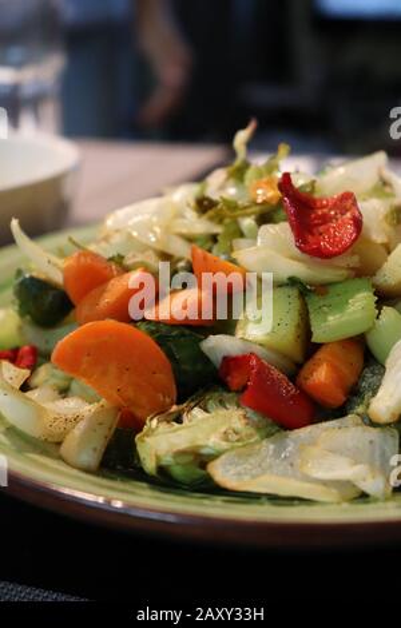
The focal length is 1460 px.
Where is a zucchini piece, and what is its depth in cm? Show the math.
Location: (182, 356)
Endpoints: (151, 321), (205, 386)
Apparent span = sqrt((205 - 151)^2 + (386 - 321)^2) = 85 px
True span: about 2.5 cm
Depth = focal length * true span / apparent span = 1460 * 2.5 / 85 = 42.9 cm
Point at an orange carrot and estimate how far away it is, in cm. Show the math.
Location: (119, 366)
Endpoints: (66, 336), (175, 398)
Apparent span = sqrt((175 - 66)^2 + (398 - 336)^2) = 125 px
True span: about 3.6 cm
Depth = focal length * true span / apparent span = 1460 * 3.6 / 125 = 42.0 cm
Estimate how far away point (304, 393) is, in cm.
41.2
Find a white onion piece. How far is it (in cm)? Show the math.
Location: (242, 348)
Endpoints: (201, 342), (294, 365)
Apparent span = sqrt((294 - 201)^2 + (365 - 342)^2) = 96 px
True span: about 2.8 cm
Depth = focal length * true span / apparent span = 1460 * 2.8 / 96 = 42.6 cm
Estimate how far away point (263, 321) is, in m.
0.426
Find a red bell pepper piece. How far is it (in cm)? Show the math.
Location: (268, 390)
Endpoints: (223, 358), (312, 421)
Apparent span = sqrt((312 - 223)^2 + (421 - 358)^2) = 109 px
True span: about 3.0 cm
Depth = focal length * true span / apparent span = 1460 * 3.0 / 109 = 40.2 cm
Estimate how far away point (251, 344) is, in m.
0.422
